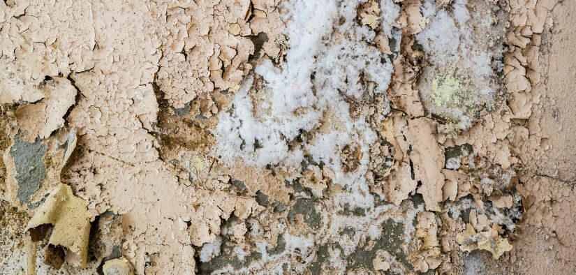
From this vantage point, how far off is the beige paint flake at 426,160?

72.2 cm

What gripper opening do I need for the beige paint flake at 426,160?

3.4 cm

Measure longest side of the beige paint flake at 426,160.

10.0 cm

